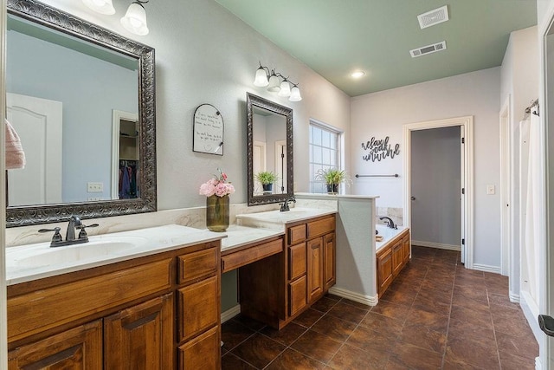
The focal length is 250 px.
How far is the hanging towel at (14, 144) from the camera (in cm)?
88.4
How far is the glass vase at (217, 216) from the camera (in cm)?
186.1
